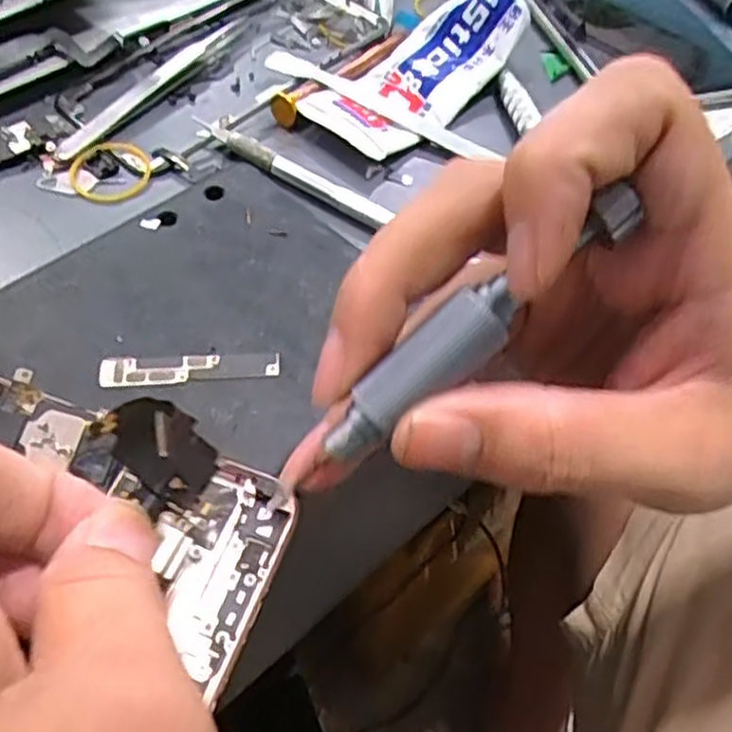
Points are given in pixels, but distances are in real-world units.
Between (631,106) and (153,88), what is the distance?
0.242 metres

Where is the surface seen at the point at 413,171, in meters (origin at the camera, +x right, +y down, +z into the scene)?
(0.019, -0.079, 0.307)

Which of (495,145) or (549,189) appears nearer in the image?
(549,189)

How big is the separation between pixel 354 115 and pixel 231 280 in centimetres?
10.8

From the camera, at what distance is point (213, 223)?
0.853ft

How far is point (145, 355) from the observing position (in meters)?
0.223

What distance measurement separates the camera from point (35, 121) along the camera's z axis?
30.2 cm

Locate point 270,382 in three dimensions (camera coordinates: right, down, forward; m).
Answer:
(-0.028, 0.005, 0.221)

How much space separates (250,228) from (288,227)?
1.3 cm

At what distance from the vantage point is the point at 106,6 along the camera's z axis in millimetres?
345

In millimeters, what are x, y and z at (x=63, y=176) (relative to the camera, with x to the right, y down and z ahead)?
(-116, -73, 291)

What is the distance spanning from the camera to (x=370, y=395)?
6.46 inches

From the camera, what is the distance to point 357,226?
0.283m

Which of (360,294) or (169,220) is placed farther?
(169,220)

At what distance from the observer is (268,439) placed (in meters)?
0.211

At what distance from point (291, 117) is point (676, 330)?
0.649 ft

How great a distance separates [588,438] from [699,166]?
0.195 feet

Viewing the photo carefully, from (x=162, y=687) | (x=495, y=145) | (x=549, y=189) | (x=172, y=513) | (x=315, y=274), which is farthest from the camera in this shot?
(x=495, y=145)

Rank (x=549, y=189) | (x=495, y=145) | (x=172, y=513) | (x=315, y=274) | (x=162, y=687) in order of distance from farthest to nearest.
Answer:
(x=495, y=145)
(x=315, y=274)
(x=172, y=513)
(x=549, y=189)
(x=162, y=687)

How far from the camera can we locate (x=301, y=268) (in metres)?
0.248

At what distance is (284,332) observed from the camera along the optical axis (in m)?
0.232

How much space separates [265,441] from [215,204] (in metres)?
0.098

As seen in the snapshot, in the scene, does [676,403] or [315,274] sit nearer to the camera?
[676,403]
